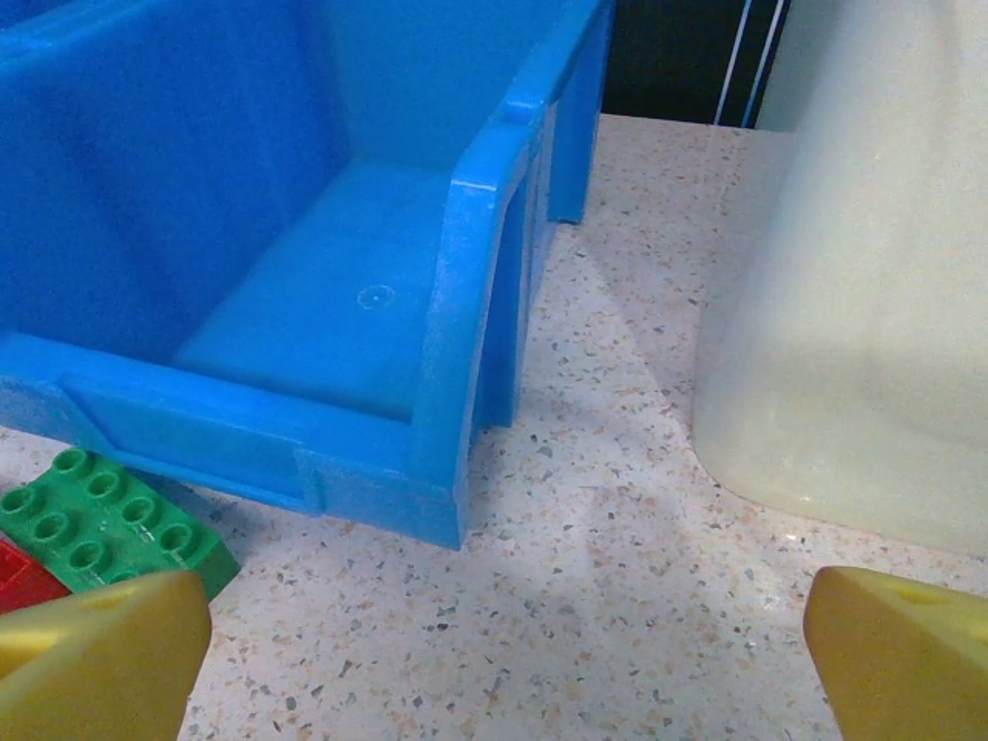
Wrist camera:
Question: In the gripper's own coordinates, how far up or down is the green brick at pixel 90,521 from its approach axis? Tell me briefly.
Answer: It's 4.0 cm down in the gripper's frame.

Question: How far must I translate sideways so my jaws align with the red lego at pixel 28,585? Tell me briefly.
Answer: Just about 12.5 cm left.

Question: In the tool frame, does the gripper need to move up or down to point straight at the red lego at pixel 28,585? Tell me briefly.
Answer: It's down in the gripper's frame.

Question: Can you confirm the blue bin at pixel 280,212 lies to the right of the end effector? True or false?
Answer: False.

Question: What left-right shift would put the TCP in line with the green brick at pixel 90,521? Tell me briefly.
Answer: Roughly 11.8 cm left for the green brick at pixel 90,521.

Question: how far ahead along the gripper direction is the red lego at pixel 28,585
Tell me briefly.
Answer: Looks like 4.9 cm.

